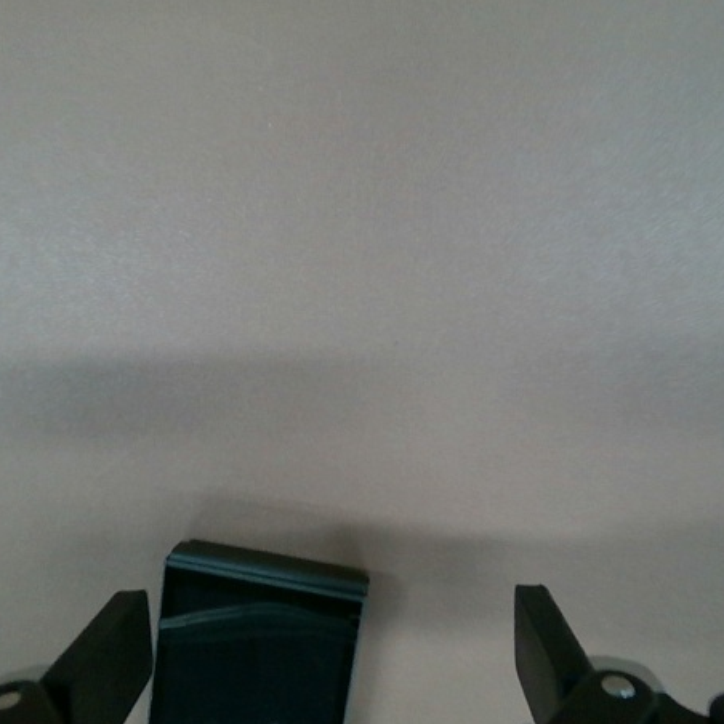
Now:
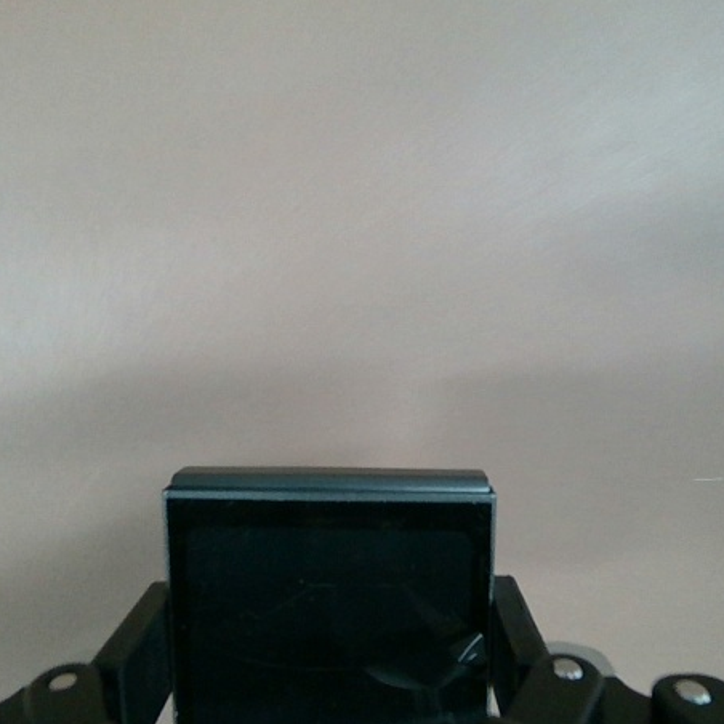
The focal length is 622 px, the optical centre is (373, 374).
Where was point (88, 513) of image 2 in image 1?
[131, 481]
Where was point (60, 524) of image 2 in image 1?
[93, 485]
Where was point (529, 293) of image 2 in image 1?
out of view
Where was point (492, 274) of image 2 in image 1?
[713, 321]
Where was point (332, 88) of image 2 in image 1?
[580, 45]
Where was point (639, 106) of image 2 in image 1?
out of view
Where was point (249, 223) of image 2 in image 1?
[431, 181]
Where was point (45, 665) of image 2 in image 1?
[24, 650]
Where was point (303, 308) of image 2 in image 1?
[467, 301]
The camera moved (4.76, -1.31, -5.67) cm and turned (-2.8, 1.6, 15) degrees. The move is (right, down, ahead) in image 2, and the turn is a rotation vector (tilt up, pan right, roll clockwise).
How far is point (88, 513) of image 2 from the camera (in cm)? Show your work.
In image 1: (131, 481)
Lens distortion: small
With the camera's turn undone = (131, 481) rotated by (2.8, -1.6, -15) degrees = (146, 512)
Parallax in x = 146 − 88 = 58 px
Pixels from centre = 146 − 373 = -227 px
Depth = (focal length × move right − pixels from centre × move ahead) ÷ parallax = (622 × 4.76 − (-227) × (-5.67)) ÷ 58 = (2960.72 − 1287.09) ÷ 58 = 1673.63 ÷ 58 = 28.9 cm
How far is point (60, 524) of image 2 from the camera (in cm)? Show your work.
In image 1: (93, 485)
Lens distortion: small
With the camera's turn undone = (93, 485) rotated by (2.8, -1.6, -15) degrees = (110, 526)
Parallax in x = 110 − 60 = 50 px
Pixels from centre = 110 − 373 = -263 px
Depth = (focal length × move right − pixels from centre × move ahead) ÷ parallax = (622 × 4.76 − (-263) × (-5.67)) ÷ 50 = (2960.72 − 1491.21) ÷ 50 = 1469.51 ÷ 50 = 29.4 cm
